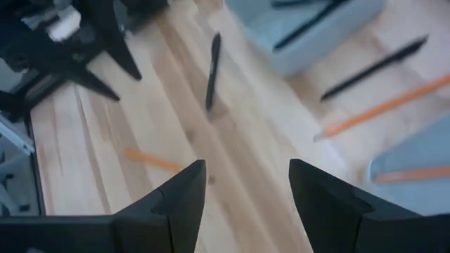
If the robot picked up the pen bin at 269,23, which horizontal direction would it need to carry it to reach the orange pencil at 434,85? right
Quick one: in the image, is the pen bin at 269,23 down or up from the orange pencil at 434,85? up
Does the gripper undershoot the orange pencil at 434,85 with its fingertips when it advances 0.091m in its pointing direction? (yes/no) yes
